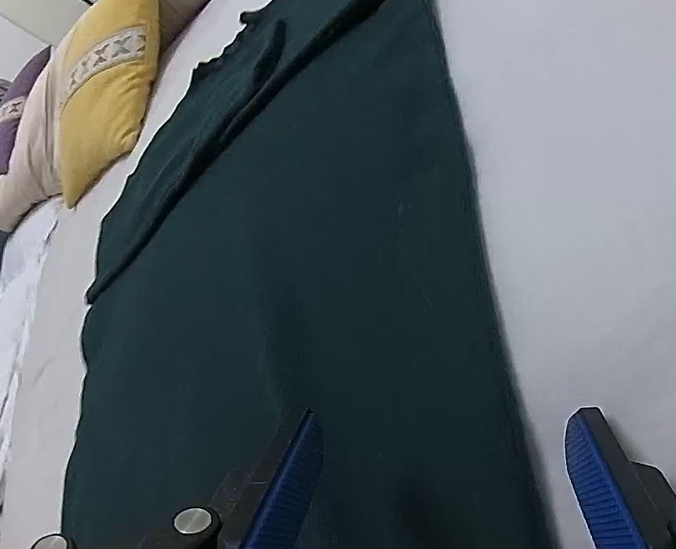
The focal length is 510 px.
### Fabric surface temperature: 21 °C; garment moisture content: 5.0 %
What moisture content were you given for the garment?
5.0 %

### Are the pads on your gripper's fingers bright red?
No, they're blue.

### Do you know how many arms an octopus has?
An octopus has eight arms.

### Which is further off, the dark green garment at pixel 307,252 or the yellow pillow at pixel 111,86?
the yellow pillow

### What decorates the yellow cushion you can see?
It has a pale band with a repeating geometric pattern across it.

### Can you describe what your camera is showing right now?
A dark green garment is spread over a pale, bed-like surface, with part of it folded over along one side. Several cushions, including a yellow one, sit in the upper left, and the two fingers of my gripper reach in from the bottom.

